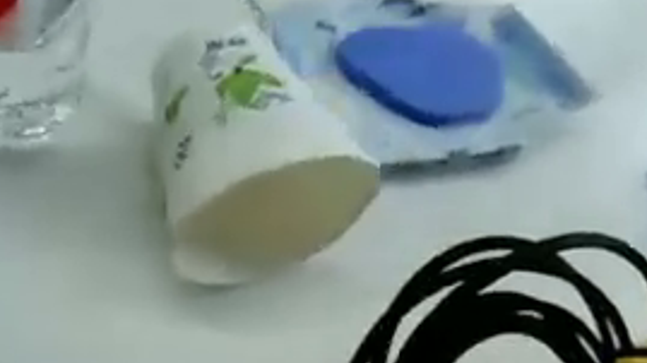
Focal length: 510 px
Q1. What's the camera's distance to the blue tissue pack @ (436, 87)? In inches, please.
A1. I'd estimate 10.6in.

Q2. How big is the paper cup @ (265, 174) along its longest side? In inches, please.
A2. close to 3.6in

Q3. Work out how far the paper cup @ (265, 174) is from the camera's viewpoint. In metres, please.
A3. About 0.144m from the camera.

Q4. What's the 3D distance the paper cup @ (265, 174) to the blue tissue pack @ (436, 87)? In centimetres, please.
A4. 15.4cm

